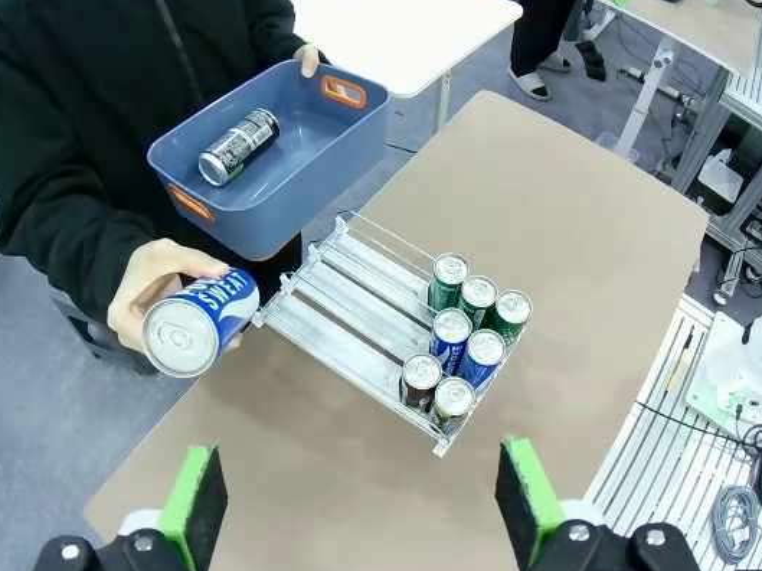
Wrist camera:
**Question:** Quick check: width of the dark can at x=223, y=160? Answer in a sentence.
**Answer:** The true width of the dark can at x=223, y=160 is 5.0 centimetres.

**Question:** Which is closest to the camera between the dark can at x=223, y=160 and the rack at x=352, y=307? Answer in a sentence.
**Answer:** Of the dark can at x=223, y=160 and the rack at x=352, y=307, the one in front from the camera's view is the dark can.

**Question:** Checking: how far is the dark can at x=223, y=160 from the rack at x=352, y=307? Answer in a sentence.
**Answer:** From the dark can at x=223, y=160 to the rack at x=352, y=307 it is 33.7 centimetres.

